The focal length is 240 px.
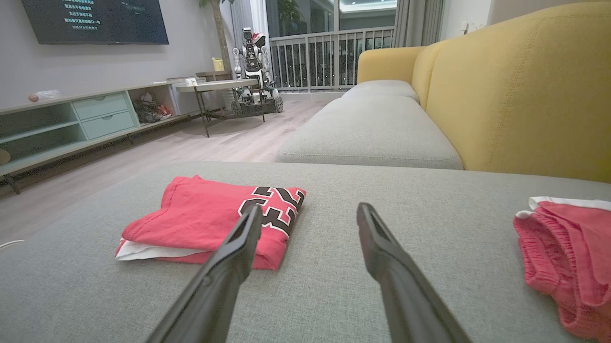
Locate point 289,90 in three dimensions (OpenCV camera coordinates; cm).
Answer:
(-28.8, -183.6, 428.2)

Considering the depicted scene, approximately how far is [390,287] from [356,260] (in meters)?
0.192

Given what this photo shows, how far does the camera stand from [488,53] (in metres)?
0.585

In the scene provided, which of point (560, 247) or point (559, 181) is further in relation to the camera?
point (559, 181)

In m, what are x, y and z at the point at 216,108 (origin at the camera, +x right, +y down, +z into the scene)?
(-1.309, -1.202, 3.434)

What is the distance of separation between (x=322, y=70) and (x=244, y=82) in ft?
6.893

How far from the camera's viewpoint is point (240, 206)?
0.288 meters

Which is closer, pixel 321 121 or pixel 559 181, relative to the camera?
pixel 559 181

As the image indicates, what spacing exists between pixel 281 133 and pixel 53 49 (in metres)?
1.874

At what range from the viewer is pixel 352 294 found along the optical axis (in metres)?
0.224

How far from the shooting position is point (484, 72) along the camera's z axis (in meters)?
0.594

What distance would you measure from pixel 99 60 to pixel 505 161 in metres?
2.930

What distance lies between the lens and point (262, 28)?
3771mm

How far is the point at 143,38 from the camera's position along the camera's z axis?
2.299 m

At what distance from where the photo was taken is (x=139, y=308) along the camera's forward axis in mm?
237

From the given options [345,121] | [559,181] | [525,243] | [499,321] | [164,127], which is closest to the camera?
[499,321]

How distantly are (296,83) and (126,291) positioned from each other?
4430 mm

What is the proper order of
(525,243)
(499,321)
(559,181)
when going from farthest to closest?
1. (559,181)
2. (525,243)
3. (499,321)

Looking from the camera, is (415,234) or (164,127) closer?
(415,234)

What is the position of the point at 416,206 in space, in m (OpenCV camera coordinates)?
(0.156, 0.023, 0.329)

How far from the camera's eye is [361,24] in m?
3.507

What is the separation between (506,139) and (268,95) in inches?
119.91

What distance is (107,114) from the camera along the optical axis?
6.040ft
